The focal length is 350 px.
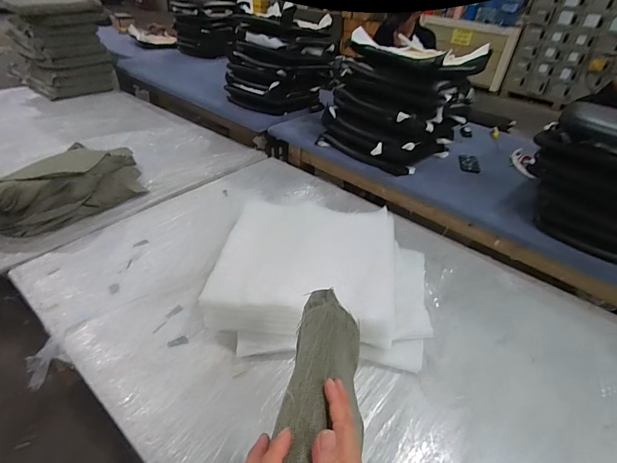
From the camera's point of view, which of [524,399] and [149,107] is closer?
[524,399]

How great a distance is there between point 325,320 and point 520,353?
78.1 centimetres

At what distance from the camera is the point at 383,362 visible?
0.92 meters

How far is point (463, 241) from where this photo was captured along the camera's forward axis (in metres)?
1.41

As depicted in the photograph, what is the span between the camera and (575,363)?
3.134 ft

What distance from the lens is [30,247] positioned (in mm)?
1238

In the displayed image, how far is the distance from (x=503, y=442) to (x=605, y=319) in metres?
0.58

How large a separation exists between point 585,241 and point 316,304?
3.592 ft

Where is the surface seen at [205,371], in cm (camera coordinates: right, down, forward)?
(-26.5, 35.9, 89.7)

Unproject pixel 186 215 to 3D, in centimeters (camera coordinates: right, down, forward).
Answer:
(-49.2, -6.6, 141.1)

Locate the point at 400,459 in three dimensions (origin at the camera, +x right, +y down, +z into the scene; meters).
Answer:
(0.198, 0.492, 0.757)

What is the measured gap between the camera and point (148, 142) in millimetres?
1909

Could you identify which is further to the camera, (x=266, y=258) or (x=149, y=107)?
(x=149, y=107)

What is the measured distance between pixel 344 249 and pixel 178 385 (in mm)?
576

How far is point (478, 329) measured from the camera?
1.04 metres

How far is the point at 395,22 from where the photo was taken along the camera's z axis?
219.5cm

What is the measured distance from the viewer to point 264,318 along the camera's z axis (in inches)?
35.61

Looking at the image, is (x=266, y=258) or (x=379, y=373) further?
(x=266, y=258)

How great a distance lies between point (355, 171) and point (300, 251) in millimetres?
735

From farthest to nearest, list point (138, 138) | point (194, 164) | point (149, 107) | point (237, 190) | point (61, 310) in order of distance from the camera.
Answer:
point (149, 107), point (138, 138), point (194, 164), point (237, 190), point (61, 310)

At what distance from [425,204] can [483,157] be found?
0.47 metres

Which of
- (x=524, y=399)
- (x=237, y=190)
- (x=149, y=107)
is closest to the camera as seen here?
(x=524, y=399)

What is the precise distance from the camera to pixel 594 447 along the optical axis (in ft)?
2.59
